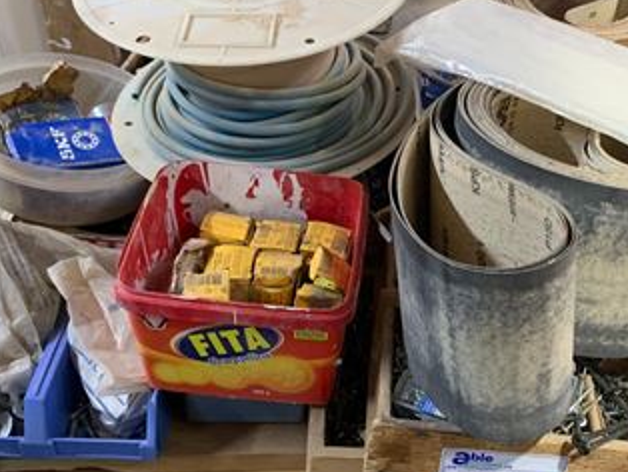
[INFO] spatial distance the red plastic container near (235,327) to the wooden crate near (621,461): 32.2 cm.
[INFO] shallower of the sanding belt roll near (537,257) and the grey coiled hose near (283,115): The sanding belt roll.
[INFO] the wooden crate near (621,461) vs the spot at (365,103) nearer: The wooden crate near (621,461).
